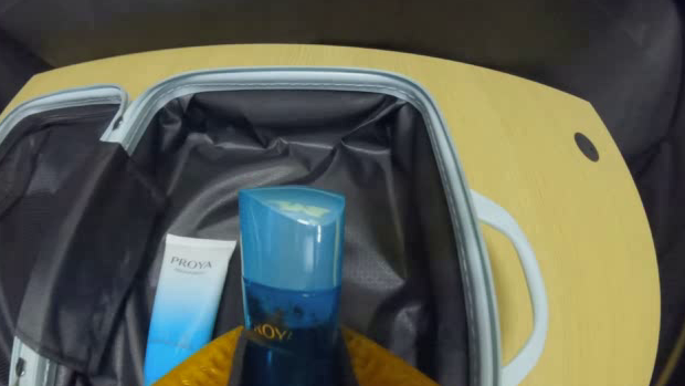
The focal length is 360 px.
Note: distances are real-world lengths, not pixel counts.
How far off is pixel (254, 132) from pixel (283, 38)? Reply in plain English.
My estimate is 28.9 cm.
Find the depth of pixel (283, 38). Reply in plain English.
Roughly 50.9 cm.
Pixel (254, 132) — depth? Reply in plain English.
It's roughly 31.0 cm from the lens.
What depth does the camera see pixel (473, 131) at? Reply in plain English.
37.0 cm or so.
